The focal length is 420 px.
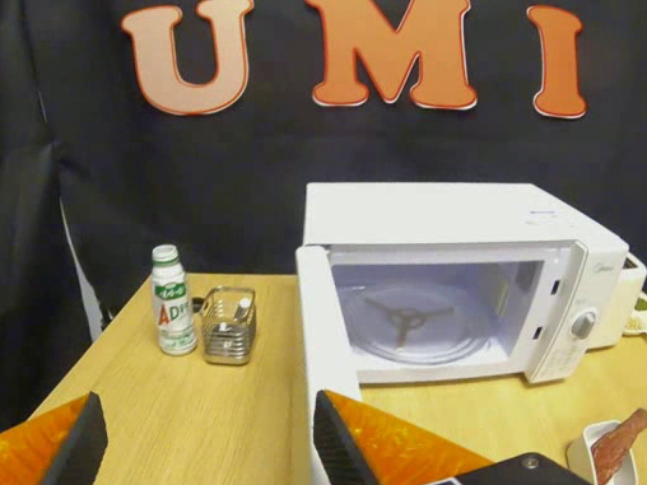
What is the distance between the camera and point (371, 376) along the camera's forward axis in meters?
0.529

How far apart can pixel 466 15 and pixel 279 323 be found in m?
0.794

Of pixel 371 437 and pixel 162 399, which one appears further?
pixel 162 399

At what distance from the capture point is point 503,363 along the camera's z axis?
1.694 ft

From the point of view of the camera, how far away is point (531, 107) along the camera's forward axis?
2.620 feet

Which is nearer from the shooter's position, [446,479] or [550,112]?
[446,479]

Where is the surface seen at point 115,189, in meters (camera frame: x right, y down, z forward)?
(-0.491, -0.149, 0.899)

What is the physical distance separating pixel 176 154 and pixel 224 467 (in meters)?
0.745

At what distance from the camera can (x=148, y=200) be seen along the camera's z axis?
92.2cm

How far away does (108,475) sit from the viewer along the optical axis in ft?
1.138

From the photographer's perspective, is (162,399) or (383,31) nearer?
(162,399)

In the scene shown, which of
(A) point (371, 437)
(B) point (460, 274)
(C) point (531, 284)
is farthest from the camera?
(B) point (460, 274)

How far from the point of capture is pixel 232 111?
2.703 feet

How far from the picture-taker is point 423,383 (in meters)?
0.542

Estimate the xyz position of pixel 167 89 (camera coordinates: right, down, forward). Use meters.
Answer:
(-0.322, -0.386, 0.805)

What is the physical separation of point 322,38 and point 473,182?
0.463 m

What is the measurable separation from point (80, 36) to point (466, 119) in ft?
2.882

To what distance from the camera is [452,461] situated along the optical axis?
0.096 metres

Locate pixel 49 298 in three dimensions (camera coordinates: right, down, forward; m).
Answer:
(-0.642, 0.163, 0.829)

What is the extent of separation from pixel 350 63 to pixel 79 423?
832 mm

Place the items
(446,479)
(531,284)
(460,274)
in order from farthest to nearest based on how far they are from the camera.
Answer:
(460,274) > (531,284) > (446,479)

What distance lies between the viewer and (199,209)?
3.041 ft

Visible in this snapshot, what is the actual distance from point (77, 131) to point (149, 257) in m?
0.403
